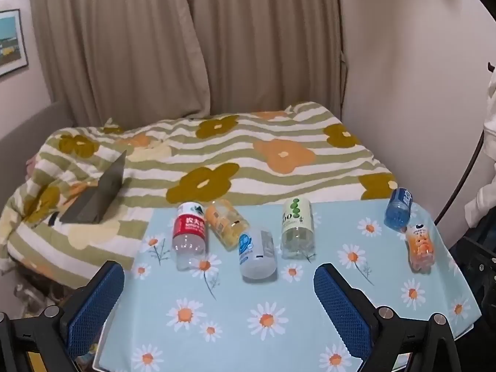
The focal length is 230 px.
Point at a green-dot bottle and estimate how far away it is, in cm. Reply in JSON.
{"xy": [297, 232], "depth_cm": 38.1}
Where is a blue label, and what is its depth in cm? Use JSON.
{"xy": [245, 242], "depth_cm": 37.9}
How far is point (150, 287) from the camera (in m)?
0.385
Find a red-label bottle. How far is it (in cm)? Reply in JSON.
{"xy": [189, 236], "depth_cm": 40.1}
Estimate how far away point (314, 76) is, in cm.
140.8
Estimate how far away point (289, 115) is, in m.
1.407
